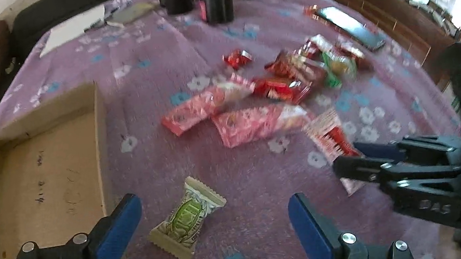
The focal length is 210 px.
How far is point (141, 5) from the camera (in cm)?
41.5
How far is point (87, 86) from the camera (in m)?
0.193
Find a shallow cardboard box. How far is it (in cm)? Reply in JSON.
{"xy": [42, 188], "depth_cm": 15.6}
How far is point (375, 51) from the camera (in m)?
0.289
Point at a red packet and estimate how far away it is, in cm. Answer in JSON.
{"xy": [249, 125], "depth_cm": 17.8}
